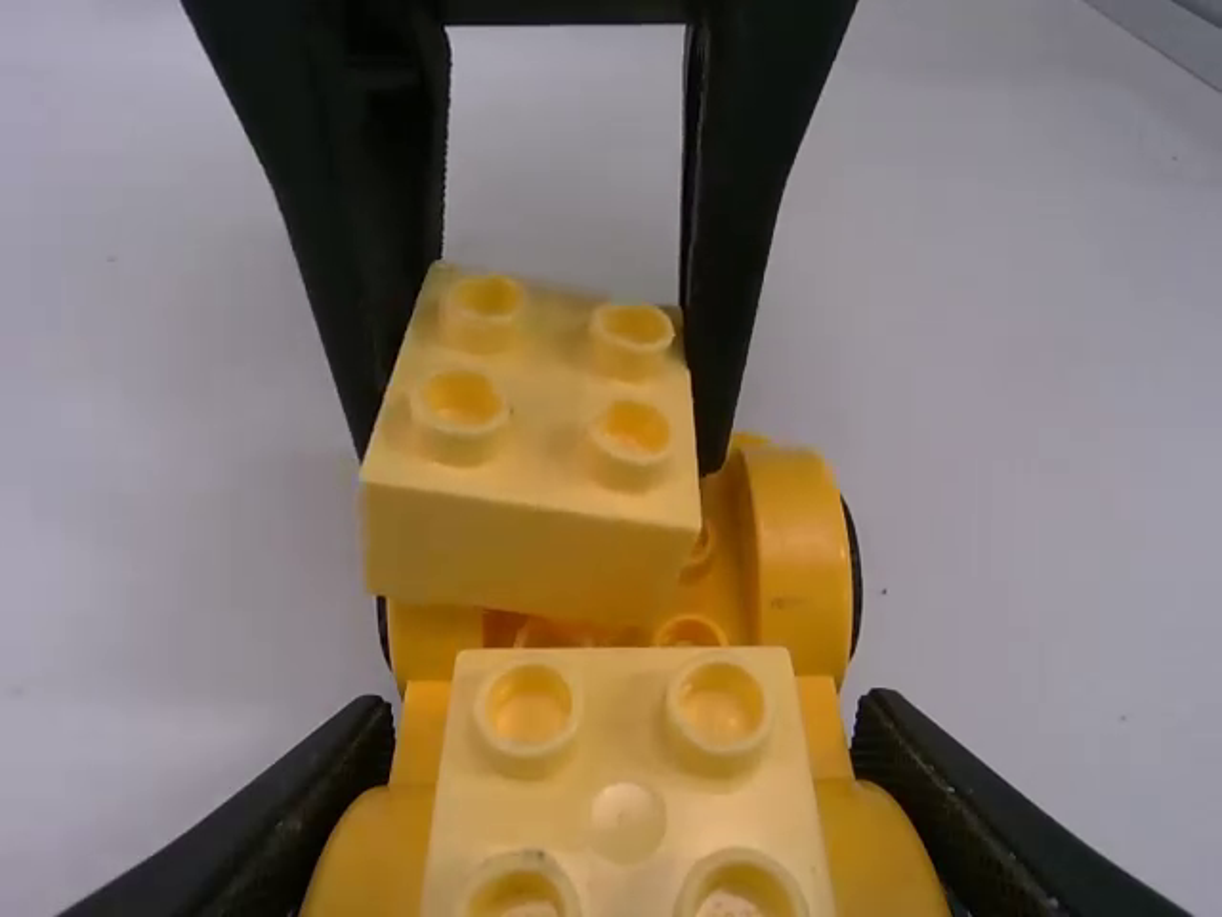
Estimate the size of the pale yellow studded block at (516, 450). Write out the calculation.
Physical size ≈ 3.3 cm
Edges: (377, 423), (697, 487)
Size in the image = √((697 − 377)² + (487 − 423)²) = 326 px
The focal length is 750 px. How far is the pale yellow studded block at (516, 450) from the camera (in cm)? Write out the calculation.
Depth = focal length × physical size / size in the image = 750 × 3.3 / 326 = 7.6 cm
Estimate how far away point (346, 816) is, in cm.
6.4
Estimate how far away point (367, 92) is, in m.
0.080
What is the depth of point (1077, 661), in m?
0.119
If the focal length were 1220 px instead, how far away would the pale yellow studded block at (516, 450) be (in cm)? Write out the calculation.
Depth = focal length × physical size / size in the image = 1220 × 3.3 / 326 = 12.3 cm
